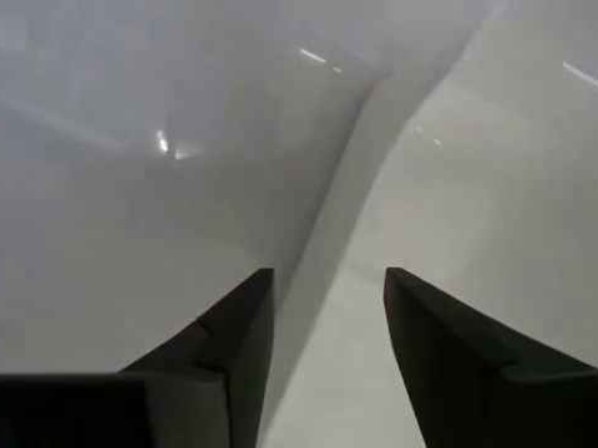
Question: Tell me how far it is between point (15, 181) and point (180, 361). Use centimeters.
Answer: 13.9 cm.

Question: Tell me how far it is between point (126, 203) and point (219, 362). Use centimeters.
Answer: 12.4 cm.

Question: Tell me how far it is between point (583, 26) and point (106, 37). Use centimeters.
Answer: 19.7 cm.

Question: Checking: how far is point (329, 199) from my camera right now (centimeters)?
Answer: 17.7 cm.

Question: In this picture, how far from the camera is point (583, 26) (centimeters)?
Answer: 17.4 cm.

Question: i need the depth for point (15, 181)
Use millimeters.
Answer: 158 mm.

